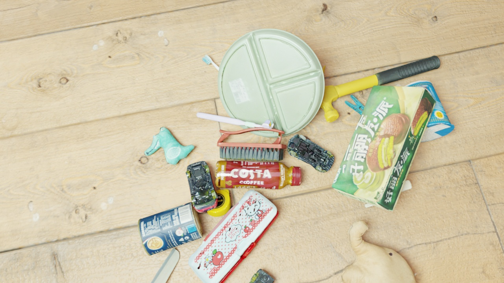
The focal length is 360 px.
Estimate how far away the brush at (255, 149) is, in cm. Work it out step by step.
Edge pixels: (216, 145), (285, 145)
Physical size parallel to the image plane ≈ 14.4 cm
Size in pixels = 285 − 216 = 69 px
Depth = focal length × physical size ÷ size in pixels = 360 × 14.4 ÷ 69 = 75.1 cm
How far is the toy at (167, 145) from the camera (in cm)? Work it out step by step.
Edge pixels: (153, 136), (185, 157)
Physical size parallel to the image plane ≈ 8.4 cm
Size in pixels = √((185 − 153)² + (157 − 136)²) = 38 px
Depth = focal length × physical size ÷ size in pixels = 360 × 8.4 ÷ 38 = 79.6 cm
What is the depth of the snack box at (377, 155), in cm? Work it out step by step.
Edge pixels: (407, 86), (362, 201)
Physical size parallel to the image plane ≈ 24.6 cm
Size in pixels = √((407 − 362)² + (201 − 86)²) = 123 px
Depth = focal length × physical size ÷ size in pixels = 360 × 24.6 ÷ 123 = 72.0 cm
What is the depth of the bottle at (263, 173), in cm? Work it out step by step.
Edge pixels: (215, 173), (301, 176)
Physical size parallel to the image plane ≈ 17.9 cm
Size in pixels = √((301 − 215)² + (176 − 173)²) = 86 px
Depth = focal length × physical size ÷ size in pixels = 360 × 17.9 ÷ 86 = 74.9 cm
